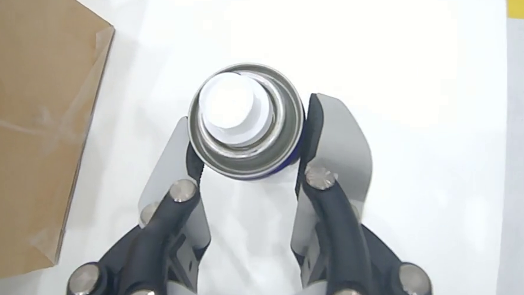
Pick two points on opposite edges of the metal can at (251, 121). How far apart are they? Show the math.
True size ≈ 4.3 cm
Edge pixels: (188, 121), (303, 121)
Apparent size = 303 - 188 = 115 px
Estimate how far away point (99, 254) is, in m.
0.236
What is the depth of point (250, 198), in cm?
20.9
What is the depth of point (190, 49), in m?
0.247
